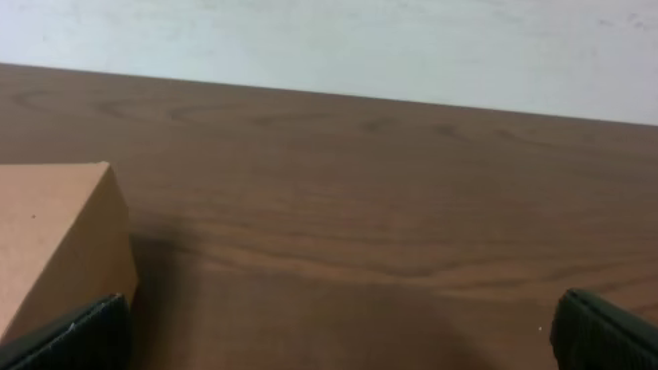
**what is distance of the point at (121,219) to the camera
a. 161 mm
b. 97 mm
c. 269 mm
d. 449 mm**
c

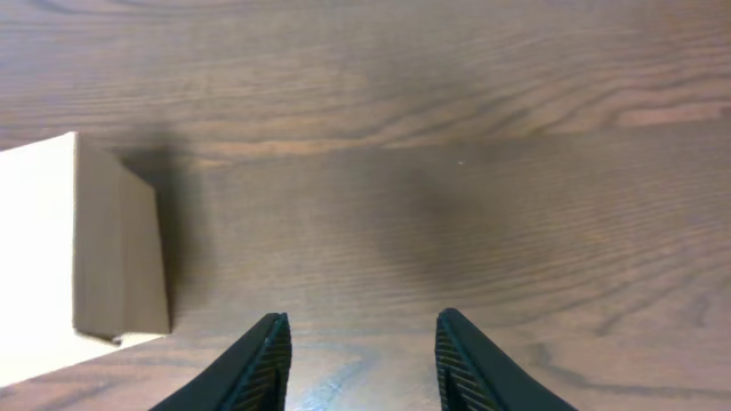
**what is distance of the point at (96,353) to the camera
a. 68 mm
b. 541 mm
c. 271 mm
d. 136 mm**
c

